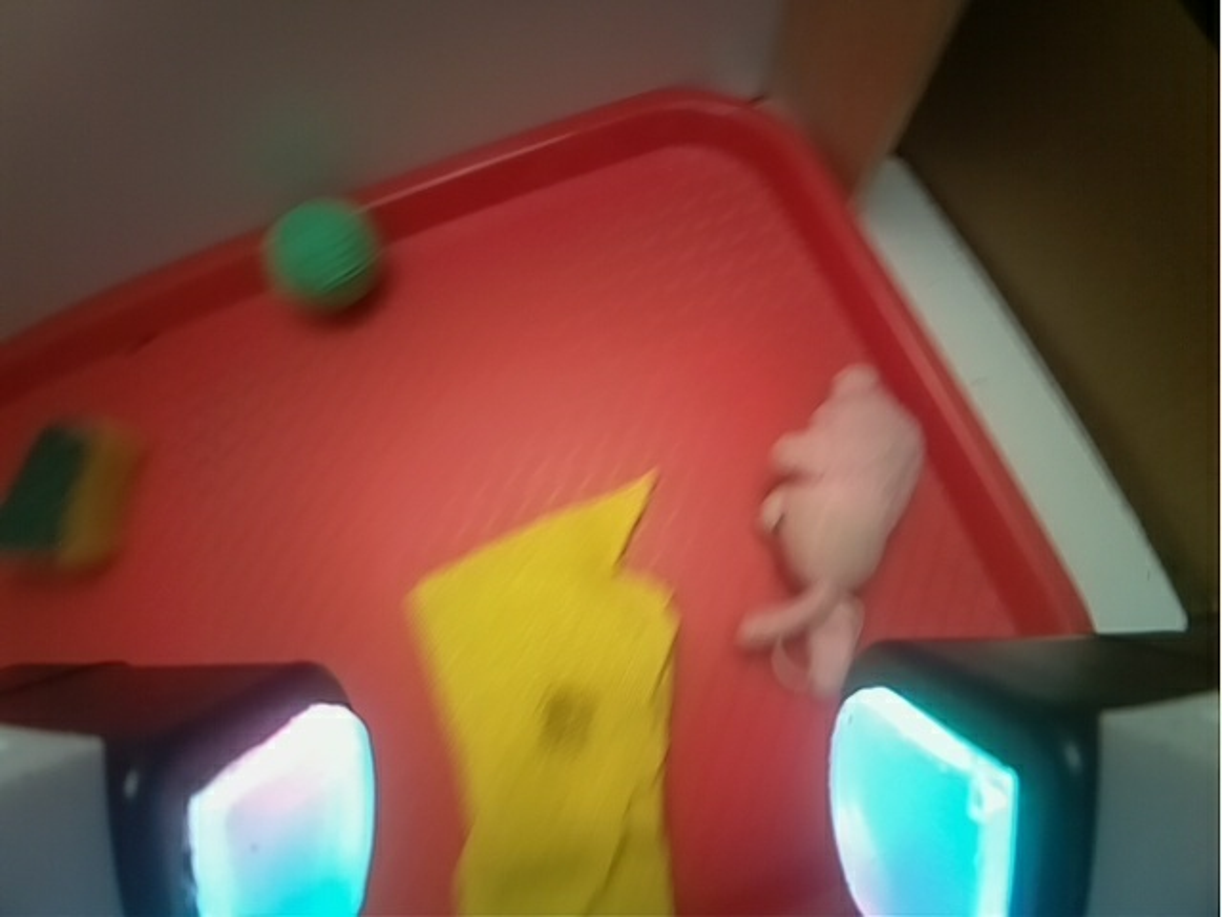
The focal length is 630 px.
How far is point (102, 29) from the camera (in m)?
0.17
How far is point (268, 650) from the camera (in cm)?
21.6
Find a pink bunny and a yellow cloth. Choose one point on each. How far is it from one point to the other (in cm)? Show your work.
Pink bunny: pixel (850, 469), depth ≈ 19.6 cm
Yellow cloth: pixel (545, 640), depth ≈ 20.0 cm
Offset in the image plane ≈ 11.0 cm
Depth offset = 20.0 - 19.6 = 0.4 cm
Distance = √(offset in the image plane² + depth offset²) = √(11.0² + 0.4²) = 11.0 cm
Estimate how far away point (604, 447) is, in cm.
23.2
